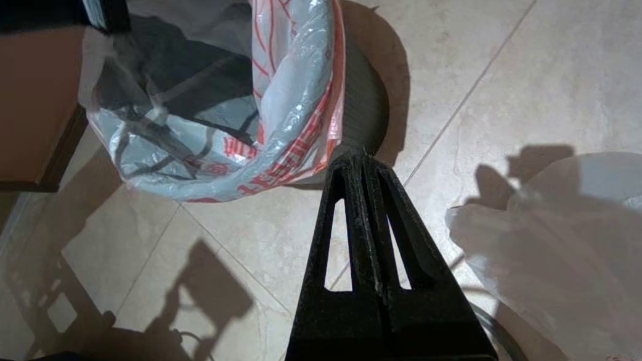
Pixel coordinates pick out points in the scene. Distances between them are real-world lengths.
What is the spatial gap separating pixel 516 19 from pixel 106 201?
2.540 ft

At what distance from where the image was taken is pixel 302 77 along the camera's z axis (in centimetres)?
29.2

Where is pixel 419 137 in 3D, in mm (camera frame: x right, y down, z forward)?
(132, -58, 526)

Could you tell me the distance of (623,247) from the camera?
299 millimetres

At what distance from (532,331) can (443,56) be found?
1.179ft

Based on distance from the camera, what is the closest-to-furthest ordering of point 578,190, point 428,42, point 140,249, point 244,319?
point 578,190 → point 428,42 → point 244,319 → point 140,249

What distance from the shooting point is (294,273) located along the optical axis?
597 mm

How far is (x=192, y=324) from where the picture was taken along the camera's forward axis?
67.3 cm

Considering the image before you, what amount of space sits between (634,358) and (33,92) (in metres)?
0.907

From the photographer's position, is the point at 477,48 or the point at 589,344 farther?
the point at 477,48

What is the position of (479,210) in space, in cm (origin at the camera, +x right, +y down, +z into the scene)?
(18.1, 3.5, 44.6)

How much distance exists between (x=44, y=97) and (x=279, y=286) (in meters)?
0.563

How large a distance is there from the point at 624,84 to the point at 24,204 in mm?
1123

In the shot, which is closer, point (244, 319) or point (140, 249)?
point (244, 319)

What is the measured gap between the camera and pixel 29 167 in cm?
78.8

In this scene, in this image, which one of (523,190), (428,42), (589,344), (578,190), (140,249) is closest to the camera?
(589,344)

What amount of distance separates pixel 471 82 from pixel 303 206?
29.0cm

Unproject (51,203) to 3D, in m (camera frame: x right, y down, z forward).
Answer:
(-0.582, 0.050, 0.859)

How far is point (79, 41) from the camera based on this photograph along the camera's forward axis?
726 mm

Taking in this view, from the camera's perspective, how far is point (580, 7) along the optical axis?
1.501 ft

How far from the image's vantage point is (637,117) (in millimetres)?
422

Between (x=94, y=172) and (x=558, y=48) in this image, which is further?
(x=94, y=172)

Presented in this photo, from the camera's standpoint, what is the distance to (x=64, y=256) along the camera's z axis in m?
0.827
